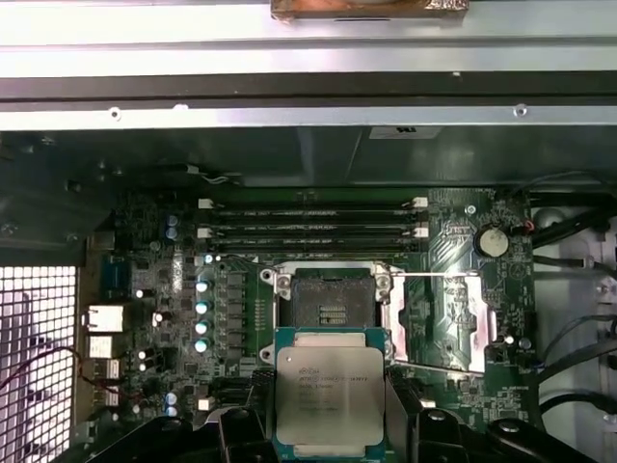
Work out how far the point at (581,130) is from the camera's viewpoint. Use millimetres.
133 millimetres
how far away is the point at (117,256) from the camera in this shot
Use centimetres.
27.5 centimetres
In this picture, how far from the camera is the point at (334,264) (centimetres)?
27.1 centimetres
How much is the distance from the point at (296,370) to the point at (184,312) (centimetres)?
14.7 centimetres
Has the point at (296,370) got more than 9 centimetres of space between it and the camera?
yes
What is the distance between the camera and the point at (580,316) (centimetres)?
28.0 centimetres
